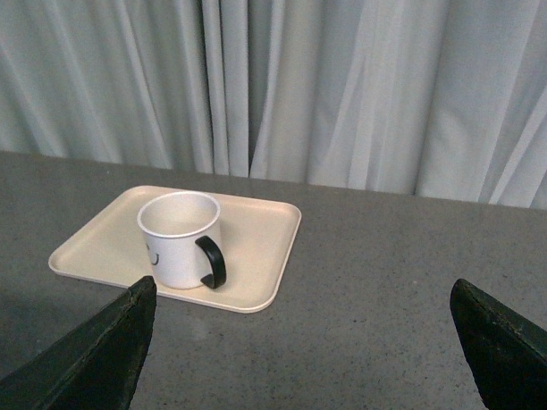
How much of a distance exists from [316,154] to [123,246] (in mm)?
340

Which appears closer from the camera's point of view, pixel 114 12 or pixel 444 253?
pixel 444 253

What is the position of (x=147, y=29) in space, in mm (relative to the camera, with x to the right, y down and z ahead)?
(-209, -290, 587)

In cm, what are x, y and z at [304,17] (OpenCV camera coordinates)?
(4.5, -27.2, 51.6)

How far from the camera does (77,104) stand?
2.237 feet

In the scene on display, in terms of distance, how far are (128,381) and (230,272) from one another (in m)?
0.37

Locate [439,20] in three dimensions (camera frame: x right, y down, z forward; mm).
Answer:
(223, -248, 476)

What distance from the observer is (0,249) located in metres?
0.50

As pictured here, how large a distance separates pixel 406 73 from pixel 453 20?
0.283ft

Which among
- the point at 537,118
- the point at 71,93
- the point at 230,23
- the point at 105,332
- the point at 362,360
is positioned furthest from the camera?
the point at 71,93

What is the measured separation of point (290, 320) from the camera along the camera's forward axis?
386mm

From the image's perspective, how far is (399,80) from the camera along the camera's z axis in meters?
0.53

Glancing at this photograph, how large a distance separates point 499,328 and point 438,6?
0.51m

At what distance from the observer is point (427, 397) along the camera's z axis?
0.31 meters

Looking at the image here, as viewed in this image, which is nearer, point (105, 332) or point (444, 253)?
point (105, 332)

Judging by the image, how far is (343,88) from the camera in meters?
0.53

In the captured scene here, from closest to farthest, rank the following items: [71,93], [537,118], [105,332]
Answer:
[105,332], [537,118], [71,93]

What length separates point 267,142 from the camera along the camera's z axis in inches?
24.94

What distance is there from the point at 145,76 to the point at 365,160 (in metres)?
0.40

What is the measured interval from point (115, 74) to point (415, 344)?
2.113 feet

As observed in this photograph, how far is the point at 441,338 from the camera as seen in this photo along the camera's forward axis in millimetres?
363

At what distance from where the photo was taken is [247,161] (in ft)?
2.18

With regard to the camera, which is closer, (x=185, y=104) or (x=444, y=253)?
(x=444, y=253)
